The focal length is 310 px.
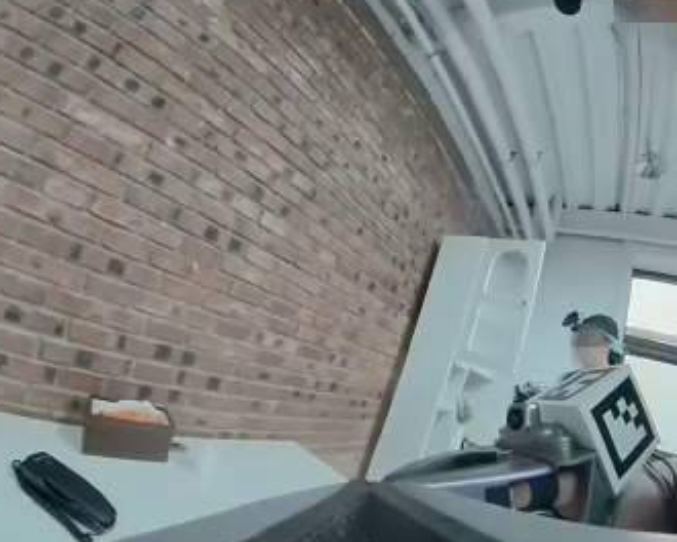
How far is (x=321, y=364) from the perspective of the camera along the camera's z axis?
1.211 meters

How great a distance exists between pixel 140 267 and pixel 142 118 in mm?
382

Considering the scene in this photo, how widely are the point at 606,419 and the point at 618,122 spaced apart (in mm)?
2403

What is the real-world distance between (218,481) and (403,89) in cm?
175.0

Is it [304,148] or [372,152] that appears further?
[372,152]

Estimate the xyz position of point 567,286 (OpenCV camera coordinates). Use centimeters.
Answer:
(198.1, 6.9, 229.8)

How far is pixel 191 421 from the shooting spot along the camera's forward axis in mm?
834

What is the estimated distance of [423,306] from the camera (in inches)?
63.54

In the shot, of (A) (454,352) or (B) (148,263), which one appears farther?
(A) (454,352)

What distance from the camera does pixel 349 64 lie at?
3.917 feet

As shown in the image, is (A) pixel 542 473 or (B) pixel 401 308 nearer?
(A) pixel 542 473

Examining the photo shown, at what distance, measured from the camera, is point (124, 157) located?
0.693 meters

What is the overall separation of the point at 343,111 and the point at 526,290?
1.126m

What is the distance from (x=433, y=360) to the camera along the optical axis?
1.447 m

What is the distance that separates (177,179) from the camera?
794mm

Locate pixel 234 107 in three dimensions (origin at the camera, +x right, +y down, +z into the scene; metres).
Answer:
(-0.310, -0.493, 0.888)

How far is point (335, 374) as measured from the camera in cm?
127.3

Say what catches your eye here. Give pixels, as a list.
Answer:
- black telephone (64, 495)
